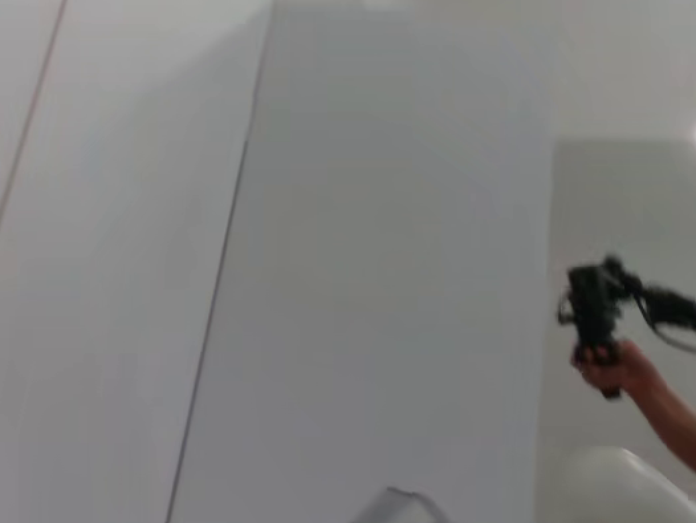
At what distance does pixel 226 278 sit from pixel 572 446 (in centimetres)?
118.9

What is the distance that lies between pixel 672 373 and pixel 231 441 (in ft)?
4.464

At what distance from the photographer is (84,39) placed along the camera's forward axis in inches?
26.76

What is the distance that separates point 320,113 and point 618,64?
4.498 feet

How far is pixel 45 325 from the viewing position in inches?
25.71

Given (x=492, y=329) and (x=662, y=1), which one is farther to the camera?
(x=662, y=1)

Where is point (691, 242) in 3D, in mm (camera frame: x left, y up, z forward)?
(-837, 48, 2021)

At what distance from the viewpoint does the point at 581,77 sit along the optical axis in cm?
217.1

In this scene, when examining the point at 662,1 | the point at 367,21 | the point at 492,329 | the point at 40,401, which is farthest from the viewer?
the point at 662,1

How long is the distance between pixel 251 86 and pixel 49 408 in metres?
0.548

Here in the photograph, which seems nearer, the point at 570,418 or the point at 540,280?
the point at 540,280

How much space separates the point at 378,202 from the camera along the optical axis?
3.357ft

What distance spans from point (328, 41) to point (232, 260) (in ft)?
1.104

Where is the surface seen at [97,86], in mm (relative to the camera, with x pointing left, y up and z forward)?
(220, 154, 704)

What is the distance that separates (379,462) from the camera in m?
0.915

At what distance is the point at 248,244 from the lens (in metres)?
1.016

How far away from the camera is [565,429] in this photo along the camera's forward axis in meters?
1.916

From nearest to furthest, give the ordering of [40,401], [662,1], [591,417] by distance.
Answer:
1. [40,401]
2. [591,417]
3. [662,1]

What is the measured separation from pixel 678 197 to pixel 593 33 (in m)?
0.511

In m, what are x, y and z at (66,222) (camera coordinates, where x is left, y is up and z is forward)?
(0.236, 0.033, 0.672)

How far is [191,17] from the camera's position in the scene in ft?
2.894

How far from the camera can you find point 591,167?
208.5 centimetres

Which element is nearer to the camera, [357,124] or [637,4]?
[357,124]
